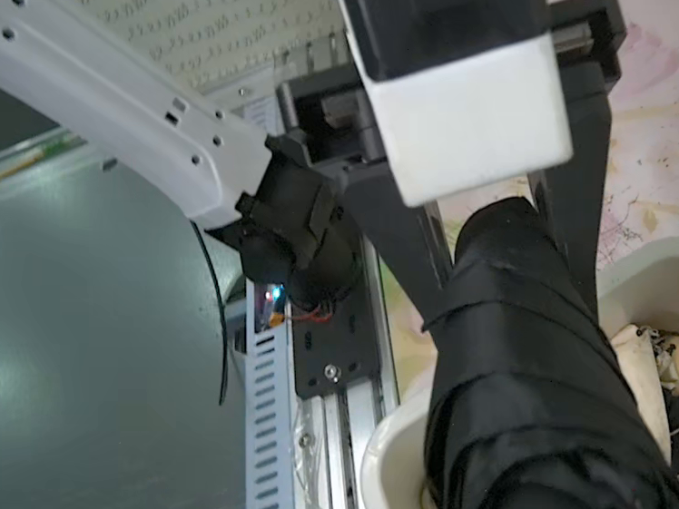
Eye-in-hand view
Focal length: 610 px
Operator: What's the range from the camera to the surface at (x=278, y=461)?
Robot: 51.4 cm
Operator: From this vantage point, how far off is the surface at (x=406, y=170)?
Robot: 10.3 cm
Operator: how far away is the surface at (x=406, y=170) from the surface at (x=191, y=460)
Robot: 49.4 cm
Operator: closer one? the surface at (x=191, y=460) / the surface at (x=491, y=125)
Robot: the surface at (x=491, y=125)
Operator: Is it the surface at (x=666, y=219) or the surface at (x=472, y=430) that's farther from the camera?
Robot: the surface at (x=666, y=219)
Operator: depth of the surface at (x=367, y=10)
Robot: 9.5 cm
